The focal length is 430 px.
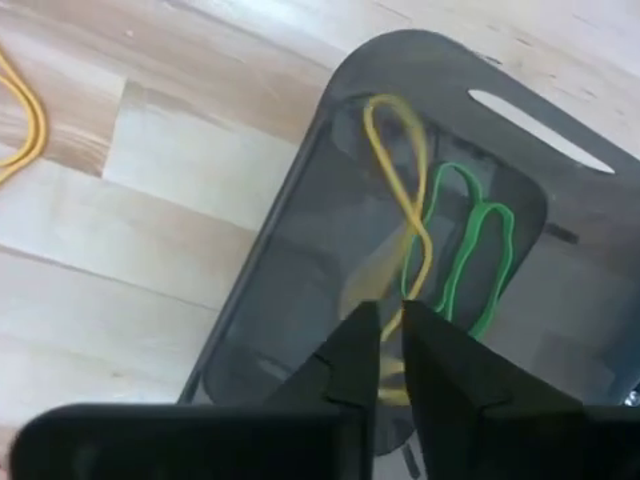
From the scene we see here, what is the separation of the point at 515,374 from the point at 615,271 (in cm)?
20.1

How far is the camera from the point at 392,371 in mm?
227

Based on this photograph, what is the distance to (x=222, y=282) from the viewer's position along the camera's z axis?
0.211 meters

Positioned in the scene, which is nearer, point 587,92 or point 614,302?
point 587,92

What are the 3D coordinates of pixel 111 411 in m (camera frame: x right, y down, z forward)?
(-0.017, 0.014, 0.037)

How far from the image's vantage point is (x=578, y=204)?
208 millimetres

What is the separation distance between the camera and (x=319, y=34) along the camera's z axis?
0.593ft

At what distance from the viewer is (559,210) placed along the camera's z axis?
20.8 cm

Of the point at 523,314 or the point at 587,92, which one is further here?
the point at 523,314

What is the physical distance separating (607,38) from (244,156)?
0.172 metres

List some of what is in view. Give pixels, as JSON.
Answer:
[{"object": "yellow rubber band", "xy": [398, 174]}, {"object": "green band", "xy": [482, 267]}]

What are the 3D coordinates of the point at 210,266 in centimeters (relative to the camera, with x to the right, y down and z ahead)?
(-5.1, 1.2, 20.8)

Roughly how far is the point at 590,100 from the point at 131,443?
0.749ft

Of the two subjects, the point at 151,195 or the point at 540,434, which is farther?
the point at 151,195

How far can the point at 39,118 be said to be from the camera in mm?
185

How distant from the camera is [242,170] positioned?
19.6 cm

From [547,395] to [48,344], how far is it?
0.227 meters

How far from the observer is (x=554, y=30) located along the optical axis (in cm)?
18.4
